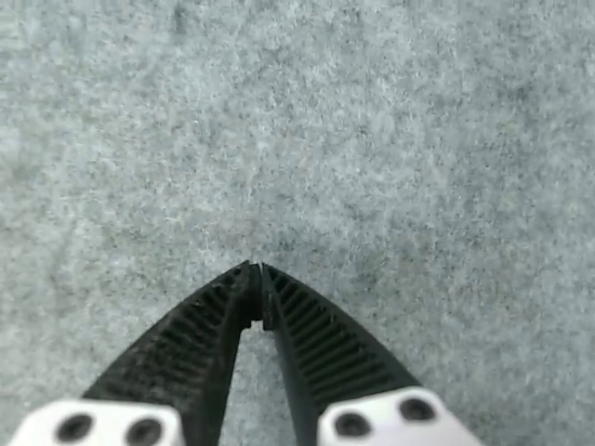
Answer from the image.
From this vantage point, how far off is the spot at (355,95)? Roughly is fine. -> 0.16 metres
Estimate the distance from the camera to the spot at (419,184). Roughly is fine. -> 0.16 metres
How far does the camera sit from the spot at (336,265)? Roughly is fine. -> 0.16 metres
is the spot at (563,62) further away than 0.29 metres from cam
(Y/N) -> N
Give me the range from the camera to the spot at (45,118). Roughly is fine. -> 0.17 metres
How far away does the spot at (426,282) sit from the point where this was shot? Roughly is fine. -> 0.16 metres
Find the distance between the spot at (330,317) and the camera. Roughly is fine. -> 0.11 metres
